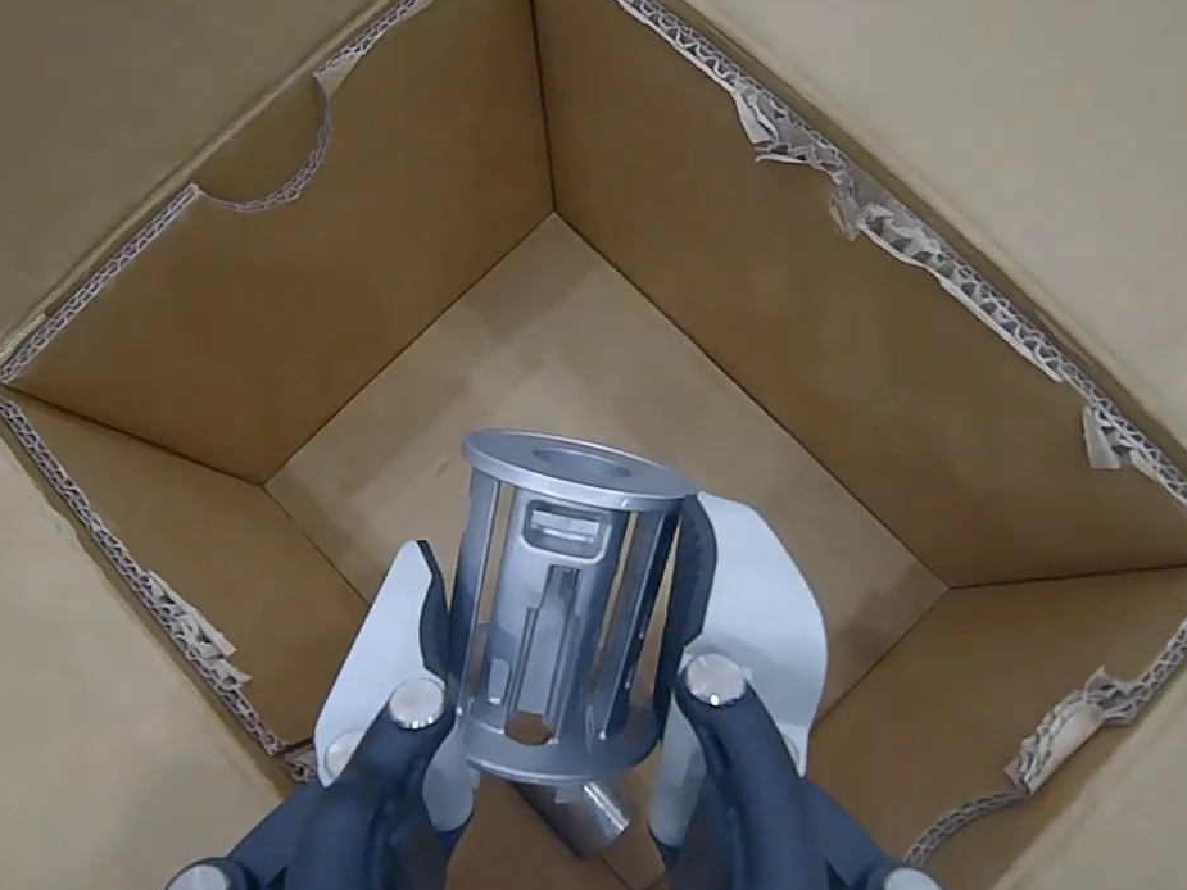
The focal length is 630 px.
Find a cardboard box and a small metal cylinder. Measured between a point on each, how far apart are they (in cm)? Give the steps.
Cardboard box: at (270, 177), depth ≈ 20.5 cm
Small metal cylinder: at (566, 544), depth ≈ 10.2 cm
Difference in the image plane ≈ 15.9 cm
Depth difference = 20.5 − 10.2 = 10.3 cm
Distance = √(difference in the image plane² + depth difference²) = √(15.9² + 10.3²) = 18.9 cm
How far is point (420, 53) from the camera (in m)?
0.209
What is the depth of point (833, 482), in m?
0.318
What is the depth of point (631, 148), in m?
0.242
